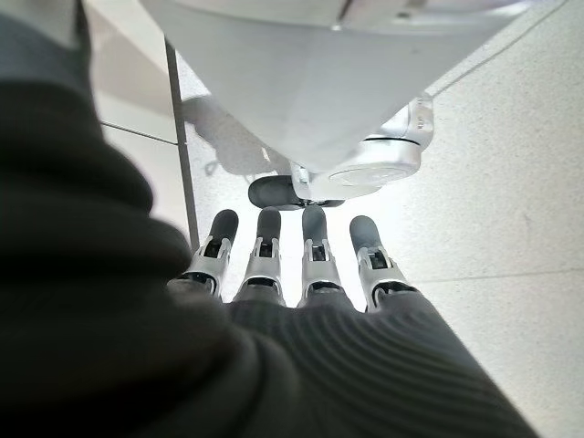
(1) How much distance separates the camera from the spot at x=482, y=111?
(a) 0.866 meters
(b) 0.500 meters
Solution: (b)
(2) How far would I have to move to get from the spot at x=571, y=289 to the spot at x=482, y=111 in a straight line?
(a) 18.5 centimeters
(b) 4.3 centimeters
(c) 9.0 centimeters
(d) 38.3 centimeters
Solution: (d)
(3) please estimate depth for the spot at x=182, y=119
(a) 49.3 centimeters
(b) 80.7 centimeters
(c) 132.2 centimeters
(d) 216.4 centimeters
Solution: (a)
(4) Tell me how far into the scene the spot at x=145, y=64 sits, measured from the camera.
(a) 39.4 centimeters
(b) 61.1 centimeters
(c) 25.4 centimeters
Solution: (a)
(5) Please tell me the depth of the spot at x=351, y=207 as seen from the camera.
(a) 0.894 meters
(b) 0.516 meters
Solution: (b)
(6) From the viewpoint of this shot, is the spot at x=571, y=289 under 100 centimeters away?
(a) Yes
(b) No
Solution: (a)
